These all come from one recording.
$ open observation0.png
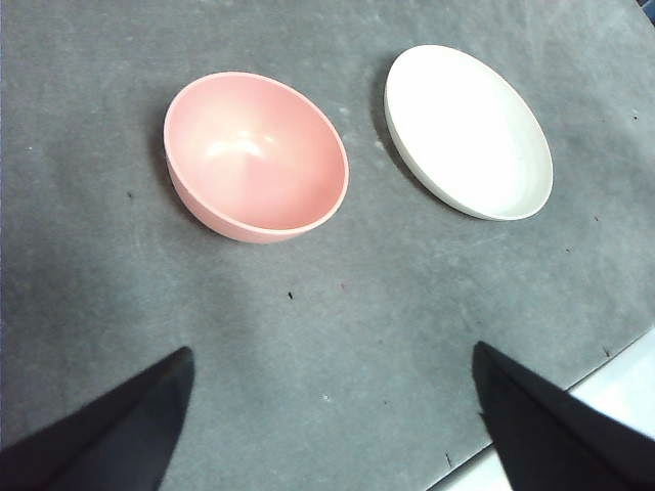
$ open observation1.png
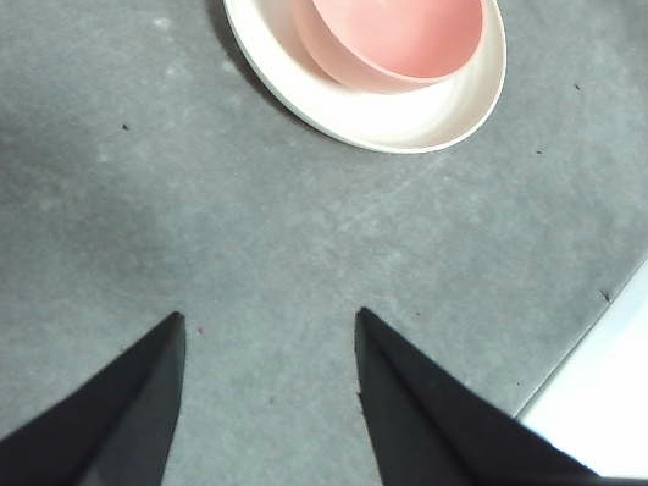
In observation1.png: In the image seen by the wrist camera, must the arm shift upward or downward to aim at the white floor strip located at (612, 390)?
Down
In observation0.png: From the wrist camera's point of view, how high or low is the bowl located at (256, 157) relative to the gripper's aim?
Up 1.2 cm
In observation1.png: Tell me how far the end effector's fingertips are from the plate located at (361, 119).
23.7 cm
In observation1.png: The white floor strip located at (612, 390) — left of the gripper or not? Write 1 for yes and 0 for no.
0
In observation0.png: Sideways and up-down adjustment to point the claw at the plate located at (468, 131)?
Right 13.8 cm, up 1.3 cm
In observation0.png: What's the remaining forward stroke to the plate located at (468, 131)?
39.2 cm
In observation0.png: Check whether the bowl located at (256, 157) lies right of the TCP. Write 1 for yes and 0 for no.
0
